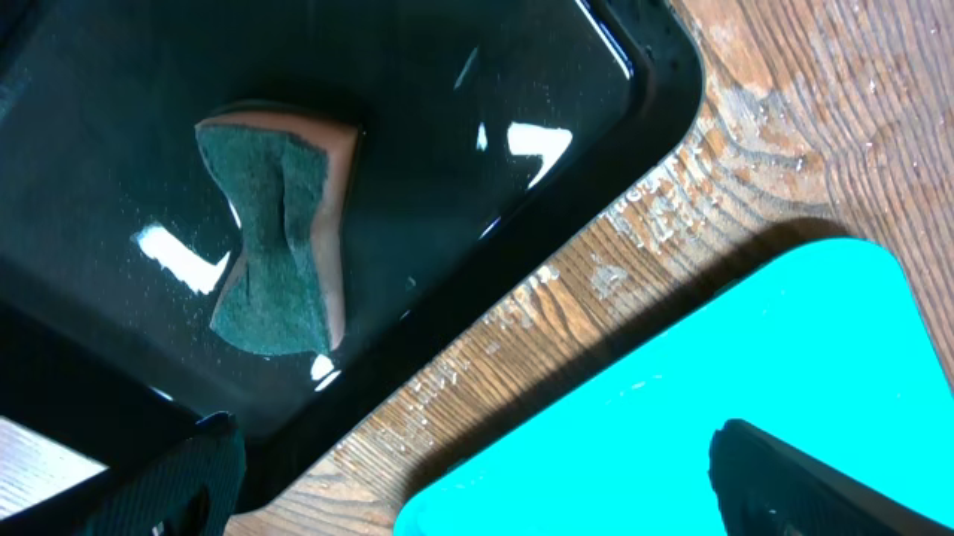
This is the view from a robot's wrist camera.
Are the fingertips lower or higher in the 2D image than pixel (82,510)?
higher
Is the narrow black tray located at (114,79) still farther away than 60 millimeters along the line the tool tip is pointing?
yes
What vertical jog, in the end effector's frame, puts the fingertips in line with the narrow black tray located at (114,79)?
up by 58 millimeters
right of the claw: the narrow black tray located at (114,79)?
no
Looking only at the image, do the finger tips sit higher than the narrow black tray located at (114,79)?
no
